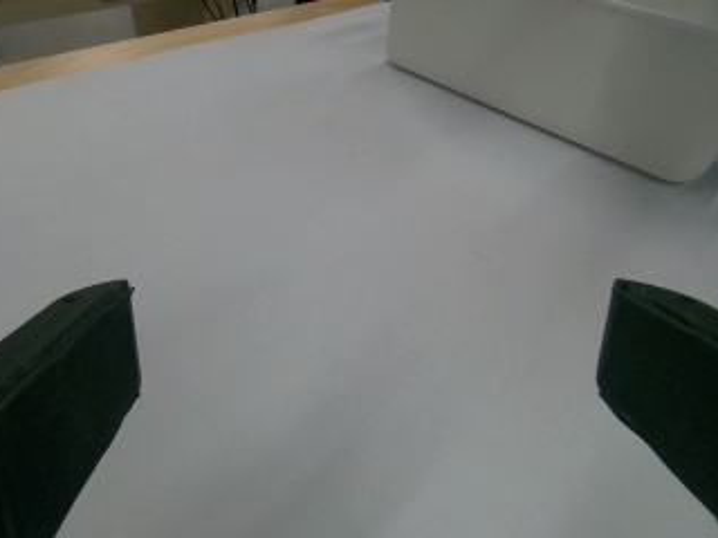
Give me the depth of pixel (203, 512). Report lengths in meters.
0.152 m

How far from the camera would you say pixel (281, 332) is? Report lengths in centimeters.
21.0 cm

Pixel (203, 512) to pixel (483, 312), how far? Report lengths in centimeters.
14.8 cm

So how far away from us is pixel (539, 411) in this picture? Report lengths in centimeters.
20.0 cm

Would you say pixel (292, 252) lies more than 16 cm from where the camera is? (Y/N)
Y

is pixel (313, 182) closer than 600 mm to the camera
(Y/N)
Y

